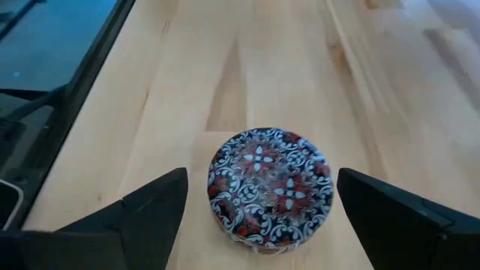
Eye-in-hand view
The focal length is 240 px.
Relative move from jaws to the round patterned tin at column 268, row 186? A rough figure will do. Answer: 0 mm to the left; 4 mm down; 2 mm back
